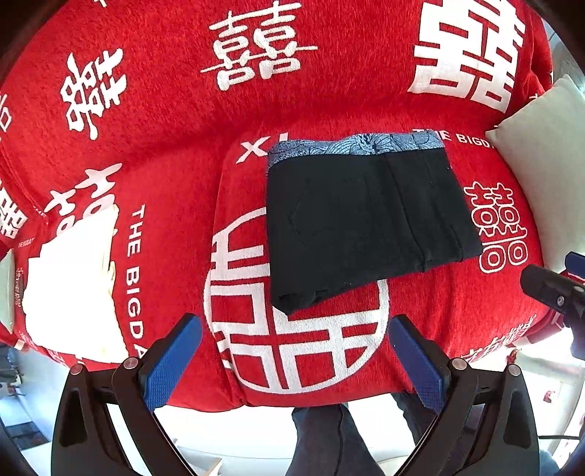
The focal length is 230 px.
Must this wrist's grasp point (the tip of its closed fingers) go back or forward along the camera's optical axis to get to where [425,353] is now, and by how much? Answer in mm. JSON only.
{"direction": "back", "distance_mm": 58}

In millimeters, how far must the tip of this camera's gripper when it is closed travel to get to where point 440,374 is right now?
89

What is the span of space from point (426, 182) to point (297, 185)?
0.17 metres

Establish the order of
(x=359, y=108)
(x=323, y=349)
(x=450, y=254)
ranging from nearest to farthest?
1. (x=450, y=254)
2. (x=323, y=349)
3. (x=359, y=108)

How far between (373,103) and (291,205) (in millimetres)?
288

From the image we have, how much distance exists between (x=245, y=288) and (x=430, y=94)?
49.5 cm

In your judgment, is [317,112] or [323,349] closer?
[323,349]

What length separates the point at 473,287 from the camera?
0.27 meters

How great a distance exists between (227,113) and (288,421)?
96.9 centimetres

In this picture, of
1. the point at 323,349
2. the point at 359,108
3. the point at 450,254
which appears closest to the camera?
the point at 450,254

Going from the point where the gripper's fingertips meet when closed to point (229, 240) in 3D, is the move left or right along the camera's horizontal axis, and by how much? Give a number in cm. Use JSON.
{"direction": "left", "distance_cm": 10.1}

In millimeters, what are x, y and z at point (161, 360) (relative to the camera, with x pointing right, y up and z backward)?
(-53, -45, -71)

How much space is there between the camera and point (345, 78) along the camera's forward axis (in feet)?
0.95

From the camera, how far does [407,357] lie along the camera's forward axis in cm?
8.5

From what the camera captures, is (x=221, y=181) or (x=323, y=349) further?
(x=221, y=181)

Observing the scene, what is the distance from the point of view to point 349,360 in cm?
27.2

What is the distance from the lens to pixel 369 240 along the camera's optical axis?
0.788ft

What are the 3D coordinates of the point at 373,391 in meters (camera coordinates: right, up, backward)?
(0.120, -0.213, -0.276)

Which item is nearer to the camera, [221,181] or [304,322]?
[304,322]

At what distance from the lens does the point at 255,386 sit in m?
0.29

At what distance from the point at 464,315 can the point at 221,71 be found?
0.54 metres

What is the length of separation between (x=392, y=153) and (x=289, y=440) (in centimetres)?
98.7

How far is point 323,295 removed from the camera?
0.27 meters

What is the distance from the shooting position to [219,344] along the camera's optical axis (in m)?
0.31

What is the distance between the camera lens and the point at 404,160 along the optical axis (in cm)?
25.6

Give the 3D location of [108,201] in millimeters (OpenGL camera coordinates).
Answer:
(-427, 110, -384)

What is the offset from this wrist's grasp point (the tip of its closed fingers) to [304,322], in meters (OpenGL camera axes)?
(0.014, -0.062, -0.156)
